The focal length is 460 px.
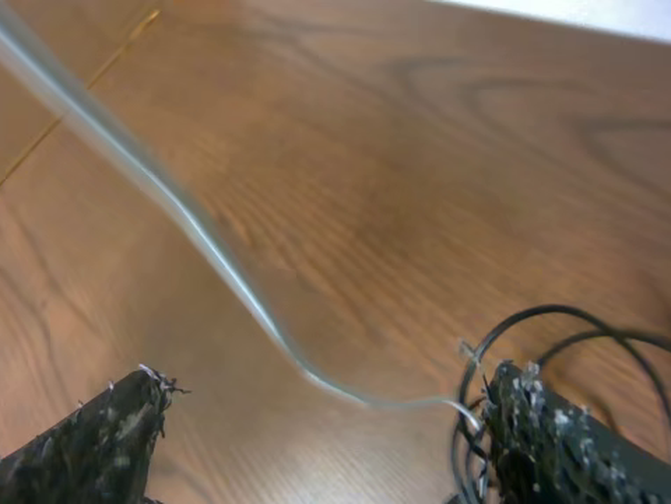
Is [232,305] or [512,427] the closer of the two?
[512,427]

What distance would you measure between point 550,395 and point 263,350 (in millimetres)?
346

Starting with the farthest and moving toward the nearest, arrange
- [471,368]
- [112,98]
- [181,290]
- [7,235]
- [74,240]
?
[112,98] → [7,235] → [74,240] → [181,290] → [471,368]

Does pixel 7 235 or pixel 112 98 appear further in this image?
pixel 112 98

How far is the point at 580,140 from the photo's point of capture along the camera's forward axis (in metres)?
0.375

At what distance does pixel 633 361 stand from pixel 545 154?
17.3 centimetres

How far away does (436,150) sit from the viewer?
1.391ft

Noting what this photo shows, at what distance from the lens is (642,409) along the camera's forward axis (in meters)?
0.285

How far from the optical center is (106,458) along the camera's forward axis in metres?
0.076

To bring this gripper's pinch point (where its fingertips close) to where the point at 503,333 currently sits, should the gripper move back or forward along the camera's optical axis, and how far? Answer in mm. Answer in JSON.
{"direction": "forward", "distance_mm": 239}

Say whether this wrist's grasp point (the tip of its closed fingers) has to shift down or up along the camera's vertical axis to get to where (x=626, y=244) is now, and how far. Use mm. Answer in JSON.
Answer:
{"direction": "up", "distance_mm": 40}

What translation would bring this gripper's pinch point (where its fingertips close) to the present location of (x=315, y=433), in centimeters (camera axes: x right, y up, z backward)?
(-1.2, -10.7, -25.9)

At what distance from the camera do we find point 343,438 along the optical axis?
344 millimetres

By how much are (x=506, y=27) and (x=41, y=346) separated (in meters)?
0.620

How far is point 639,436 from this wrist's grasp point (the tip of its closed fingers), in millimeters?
275

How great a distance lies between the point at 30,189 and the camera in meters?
0.678

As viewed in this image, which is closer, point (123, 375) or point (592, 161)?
point (592, 161)

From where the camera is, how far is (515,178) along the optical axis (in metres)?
0.383

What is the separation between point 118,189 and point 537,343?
0.527 meters

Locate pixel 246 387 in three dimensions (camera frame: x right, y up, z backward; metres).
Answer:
(-0.078, -0.118, -0.393)

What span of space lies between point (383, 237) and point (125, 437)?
0.337 metres

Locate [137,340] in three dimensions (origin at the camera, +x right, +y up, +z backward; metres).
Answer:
(-0.206, -0.093, -0.463)

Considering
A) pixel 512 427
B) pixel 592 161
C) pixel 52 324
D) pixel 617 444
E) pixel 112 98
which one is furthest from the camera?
pixel 112 98

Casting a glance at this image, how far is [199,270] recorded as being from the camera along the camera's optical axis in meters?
0.473

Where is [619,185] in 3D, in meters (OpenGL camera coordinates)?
(0.213, 0.050, -0.348)

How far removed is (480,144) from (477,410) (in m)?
0.226

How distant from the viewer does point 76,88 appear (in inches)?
28.30
